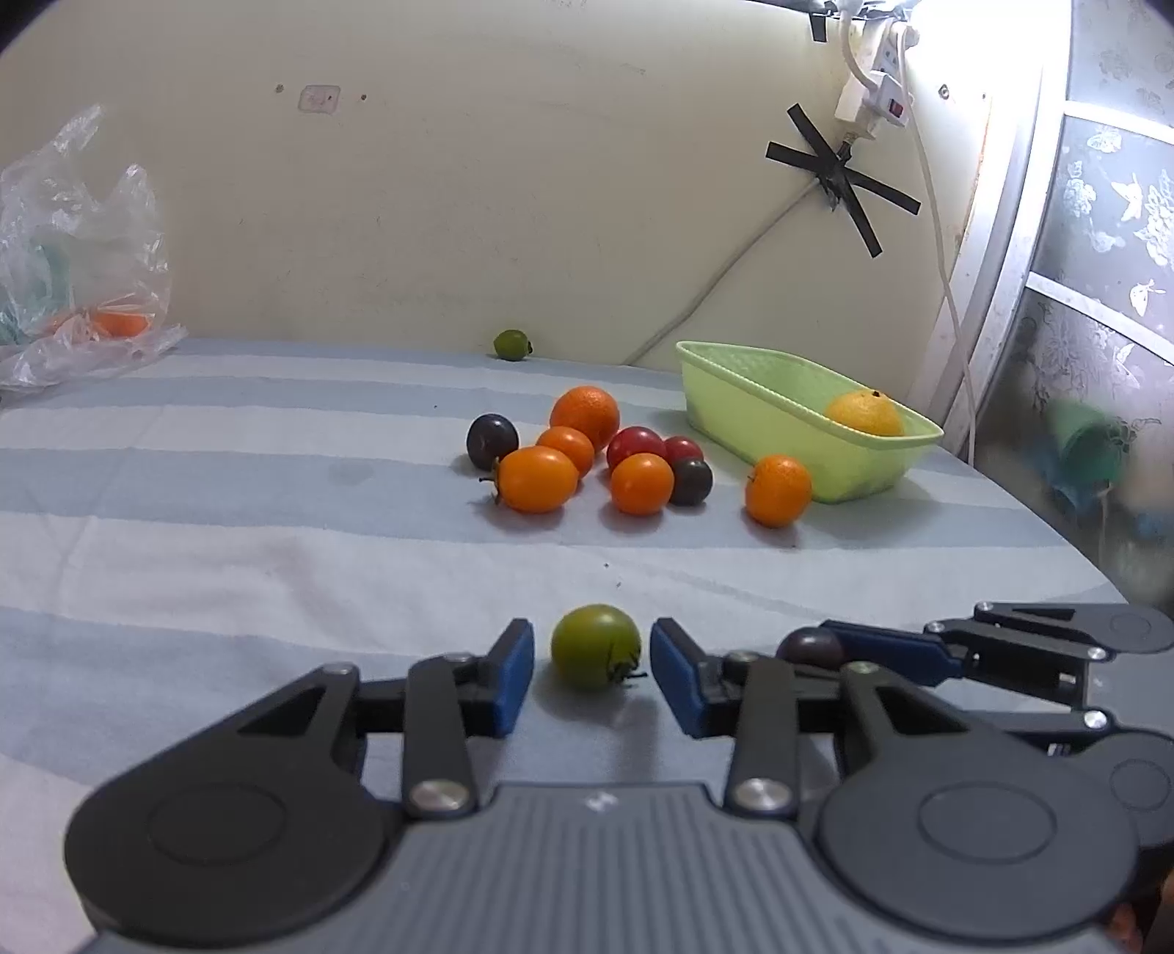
[request] Compared with the yellow fruit near (870, 412), does the green tomato near (596, 641) need the focus ring turned more toward minimum focus?
[reply] yes
[request] Which direction, left or right, would a camera pan that heads away from the striped cloth near (226, 518)?
[reply] right
[request] Suppose you list the objects from nearest to farthest relative to the camera. Is the yellow fruit near (870, 412) listed later than the green tomato near (596, 641)?
[reply] yes
[request] Of the green tomato near (596, 641) and the yellow fruit near (870, 412), how many sit further left in the photo than the yellow fruit near (870, 412): one or none?
[reply] one
[request] In a mirrored, selfie-style preview of this shot, which way from the yellow fruit near (870, 412) is the green tomato near (596, 641): left or right?
[reply] right
